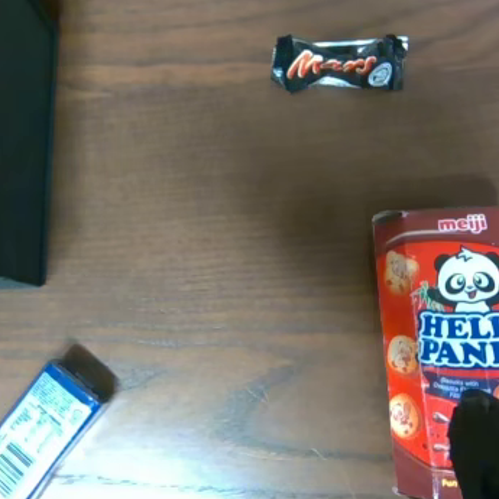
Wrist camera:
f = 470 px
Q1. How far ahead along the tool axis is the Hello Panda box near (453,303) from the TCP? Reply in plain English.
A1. Approx. 0.129 metres.

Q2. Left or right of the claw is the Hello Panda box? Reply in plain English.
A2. I'm going with right.

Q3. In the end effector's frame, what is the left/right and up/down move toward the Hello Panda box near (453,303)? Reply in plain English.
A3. The gripper should go 0.114 metres right and 0.046 metres down.

